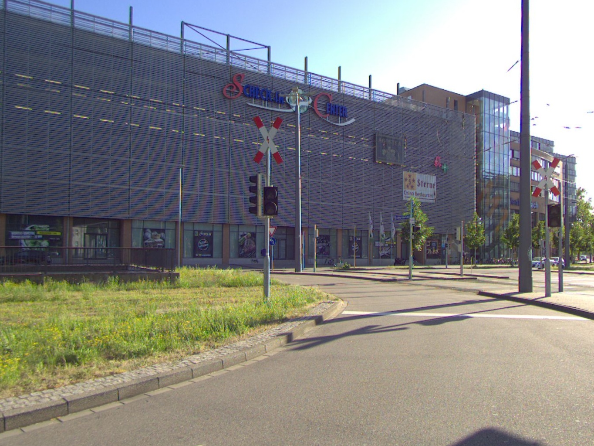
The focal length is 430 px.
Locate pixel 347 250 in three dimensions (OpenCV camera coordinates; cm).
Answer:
(677, 352, 5765)

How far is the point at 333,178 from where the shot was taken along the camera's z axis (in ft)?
185

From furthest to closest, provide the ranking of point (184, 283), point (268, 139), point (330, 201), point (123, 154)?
point (330, 201) > point (123, 154) > point (184, 283) > point (268, 139)

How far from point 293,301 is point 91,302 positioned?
17.2 ft

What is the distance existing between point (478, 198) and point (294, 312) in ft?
253

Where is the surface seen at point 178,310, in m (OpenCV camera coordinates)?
(-2.62, 1.86, 9.38)

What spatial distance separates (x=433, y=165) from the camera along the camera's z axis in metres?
71.4

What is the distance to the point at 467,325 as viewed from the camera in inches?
340

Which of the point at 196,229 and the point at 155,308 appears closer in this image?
the point at 155,308

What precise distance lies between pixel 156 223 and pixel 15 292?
3362 cm

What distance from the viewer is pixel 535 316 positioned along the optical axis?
10031mm

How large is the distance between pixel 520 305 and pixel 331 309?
5603mm

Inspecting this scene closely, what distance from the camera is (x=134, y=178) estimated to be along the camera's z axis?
4288 centimetres

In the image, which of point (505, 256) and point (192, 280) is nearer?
point (192, 280)

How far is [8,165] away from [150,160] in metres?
12.3

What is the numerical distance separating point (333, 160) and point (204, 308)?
4815cm

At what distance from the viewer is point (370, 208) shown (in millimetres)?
59488

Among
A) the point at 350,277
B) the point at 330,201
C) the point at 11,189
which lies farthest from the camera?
the point at 330,201

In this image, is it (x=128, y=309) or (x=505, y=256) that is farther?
(x=505, y=256)

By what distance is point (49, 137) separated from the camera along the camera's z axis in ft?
129

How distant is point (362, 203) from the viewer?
58.7 m

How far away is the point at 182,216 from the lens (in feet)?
149

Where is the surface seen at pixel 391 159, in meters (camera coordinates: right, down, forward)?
(13.30, -8.52, 61.06)
